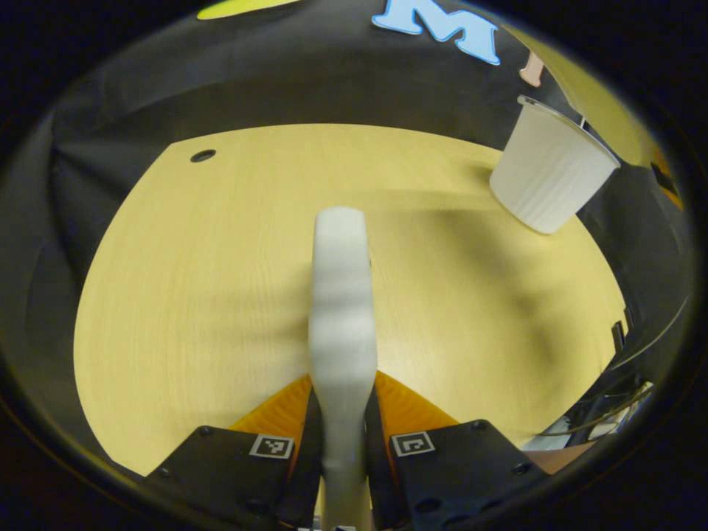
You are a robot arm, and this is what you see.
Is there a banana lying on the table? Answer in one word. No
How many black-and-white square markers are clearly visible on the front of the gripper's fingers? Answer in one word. Two
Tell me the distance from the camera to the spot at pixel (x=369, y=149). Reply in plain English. Roughly 437 mm.
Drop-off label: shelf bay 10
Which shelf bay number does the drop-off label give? The label gives shelf bay 10.
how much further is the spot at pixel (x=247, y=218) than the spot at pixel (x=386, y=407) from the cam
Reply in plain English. 192 mm more distance.
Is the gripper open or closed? The gripper is closed around a long white object.
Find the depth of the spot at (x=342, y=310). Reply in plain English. I'd say 121 mm.
